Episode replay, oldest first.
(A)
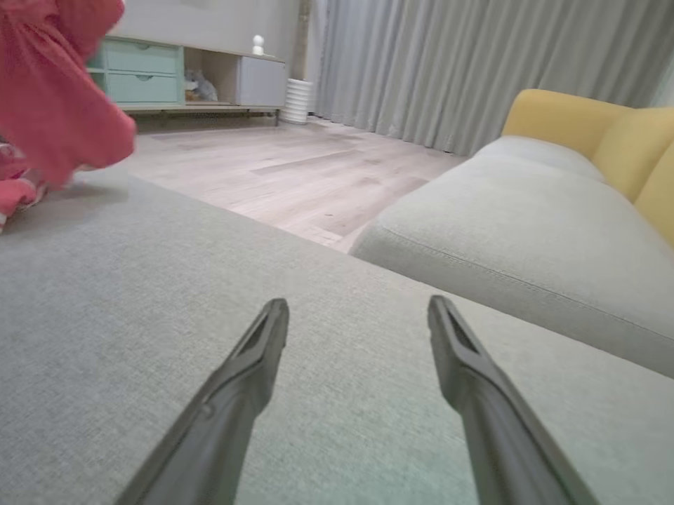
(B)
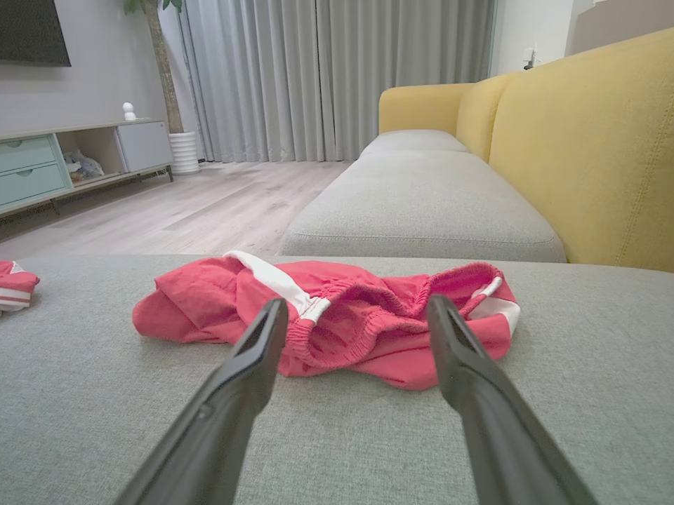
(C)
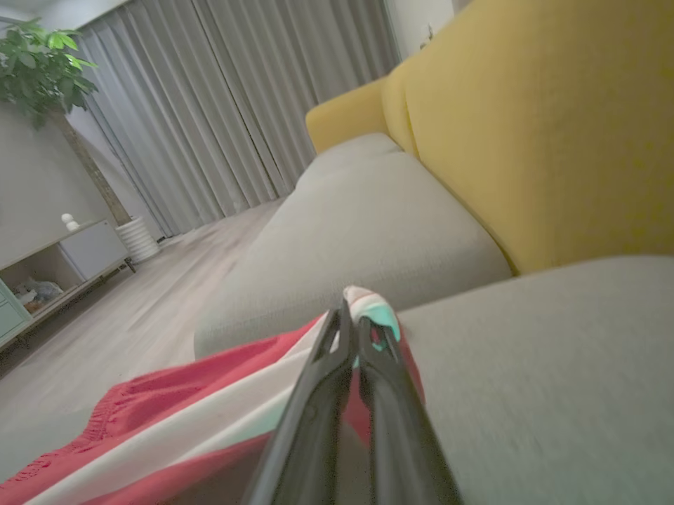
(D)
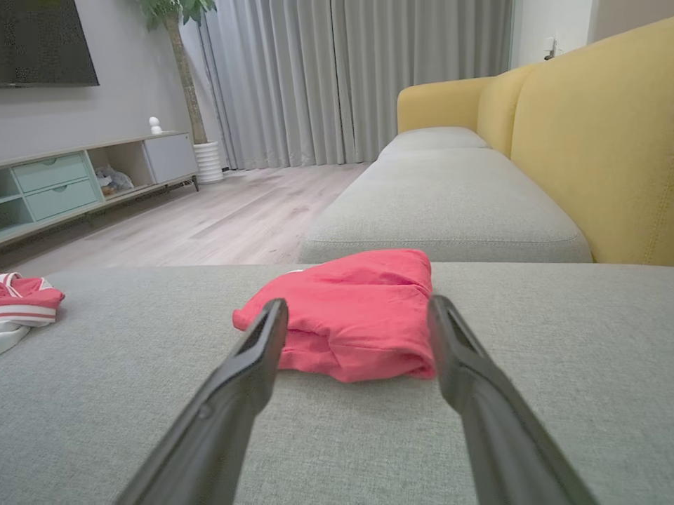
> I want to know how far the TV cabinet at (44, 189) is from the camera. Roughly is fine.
1.93 meters
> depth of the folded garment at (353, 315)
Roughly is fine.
0.25 meters
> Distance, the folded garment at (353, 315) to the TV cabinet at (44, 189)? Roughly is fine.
2.35 meters
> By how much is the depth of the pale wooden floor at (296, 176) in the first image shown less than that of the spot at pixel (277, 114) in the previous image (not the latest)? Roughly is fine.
1.60 meters
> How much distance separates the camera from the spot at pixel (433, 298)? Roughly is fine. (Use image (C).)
0.52 meters
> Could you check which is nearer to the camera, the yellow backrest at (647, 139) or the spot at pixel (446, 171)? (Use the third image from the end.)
The yellow backrest at (647, 139)
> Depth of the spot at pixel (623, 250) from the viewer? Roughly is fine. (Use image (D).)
0.54 meters
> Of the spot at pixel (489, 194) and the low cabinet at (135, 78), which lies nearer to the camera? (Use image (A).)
The spot at pixel (489, 194)
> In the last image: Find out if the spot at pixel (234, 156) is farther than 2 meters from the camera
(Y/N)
Y
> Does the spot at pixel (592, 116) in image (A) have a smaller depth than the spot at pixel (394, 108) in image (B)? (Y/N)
Y
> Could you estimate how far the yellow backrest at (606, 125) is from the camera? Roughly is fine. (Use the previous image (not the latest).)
0.37 meters
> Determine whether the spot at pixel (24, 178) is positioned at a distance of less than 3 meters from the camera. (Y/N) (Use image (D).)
Y
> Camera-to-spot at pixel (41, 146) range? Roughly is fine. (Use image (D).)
2.24 meters
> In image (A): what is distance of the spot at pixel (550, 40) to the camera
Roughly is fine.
2.81 meters
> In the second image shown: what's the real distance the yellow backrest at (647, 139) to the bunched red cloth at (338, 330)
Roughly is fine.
0.55 meters
